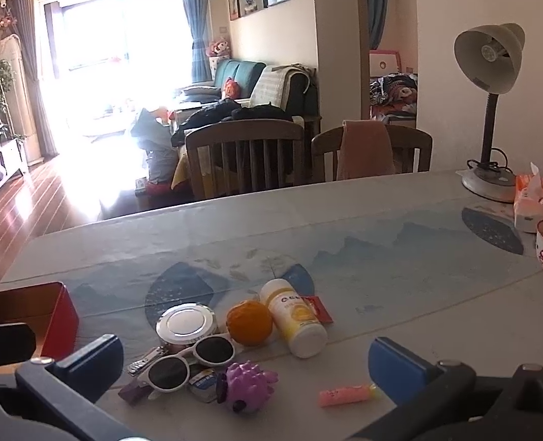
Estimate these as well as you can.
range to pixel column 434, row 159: 1.33 meters
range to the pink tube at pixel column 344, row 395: 0.34 meters
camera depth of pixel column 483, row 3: 0.87 meters
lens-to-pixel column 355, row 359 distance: 0.40 meters
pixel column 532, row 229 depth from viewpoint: 0.61 meters
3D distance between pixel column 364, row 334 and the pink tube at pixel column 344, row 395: 0.11 meters
